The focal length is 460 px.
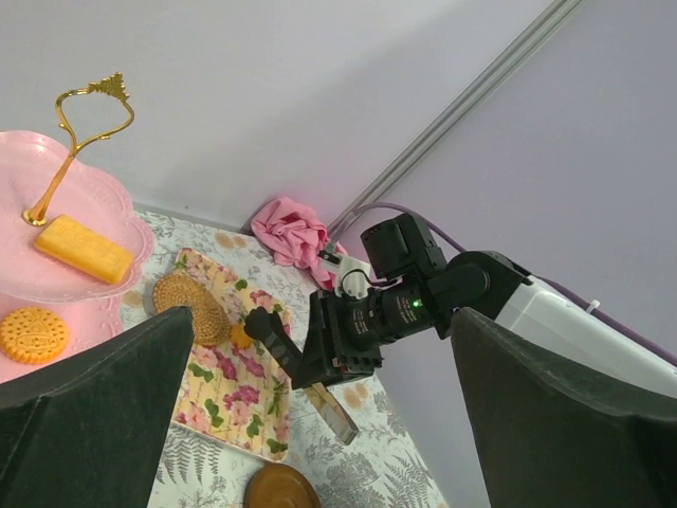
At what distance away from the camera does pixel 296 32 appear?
24.96 inches

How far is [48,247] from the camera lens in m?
0.280

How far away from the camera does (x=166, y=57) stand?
0.575 metres

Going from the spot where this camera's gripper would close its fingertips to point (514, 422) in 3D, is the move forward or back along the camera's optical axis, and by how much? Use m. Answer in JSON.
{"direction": "back", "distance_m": 0.046}

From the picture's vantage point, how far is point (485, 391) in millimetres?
120

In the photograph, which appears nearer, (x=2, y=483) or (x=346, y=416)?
(x=2, y=483)

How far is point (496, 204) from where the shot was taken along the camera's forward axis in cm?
85.3

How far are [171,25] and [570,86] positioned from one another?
665 mm

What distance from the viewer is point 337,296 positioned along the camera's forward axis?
527 millimetres

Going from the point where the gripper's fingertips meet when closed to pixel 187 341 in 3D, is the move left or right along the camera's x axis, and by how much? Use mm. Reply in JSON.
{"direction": "left", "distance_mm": 43}

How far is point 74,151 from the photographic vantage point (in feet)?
0.890

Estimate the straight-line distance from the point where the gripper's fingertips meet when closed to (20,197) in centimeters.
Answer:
26.5

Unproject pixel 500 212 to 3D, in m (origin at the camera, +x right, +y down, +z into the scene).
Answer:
(0.300, -0.077, 0.847)

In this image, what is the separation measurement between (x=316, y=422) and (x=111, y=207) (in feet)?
1.489

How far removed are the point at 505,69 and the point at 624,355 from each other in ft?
2.150

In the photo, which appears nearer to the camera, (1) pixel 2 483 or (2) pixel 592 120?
(1) pixel 2 483

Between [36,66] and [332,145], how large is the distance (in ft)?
1.560

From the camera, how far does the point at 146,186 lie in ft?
2.356

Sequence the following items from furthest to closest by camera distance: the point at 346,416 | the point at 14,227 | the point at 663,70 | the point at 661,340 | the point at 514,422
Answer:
1. the point at 663,70
2. the point at 661,340
3. the point at 346,416
4. the point at 14,227
5. the point at 514,422

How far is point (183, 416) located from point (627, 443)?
524 mm

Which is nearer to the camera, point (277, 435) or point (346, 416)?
point (346, 416)

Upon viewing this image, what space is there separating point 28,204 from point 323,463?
49.5 cm

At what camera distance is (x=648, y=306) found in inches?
27.15

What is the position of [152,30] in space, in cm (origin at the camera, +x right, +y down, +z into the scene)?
(-22.4, -26.9, 54.2)

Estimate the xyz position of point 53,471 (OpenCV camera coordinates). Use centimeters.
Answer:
(-4.8, 3.6, 7.4)

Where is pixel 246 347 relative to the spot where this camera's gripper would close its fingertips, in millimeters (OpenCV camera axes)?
(-129, 117, 512)

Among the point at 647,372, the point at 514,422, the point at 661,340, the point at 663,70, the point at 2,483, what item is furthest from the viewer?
the point at 663,70
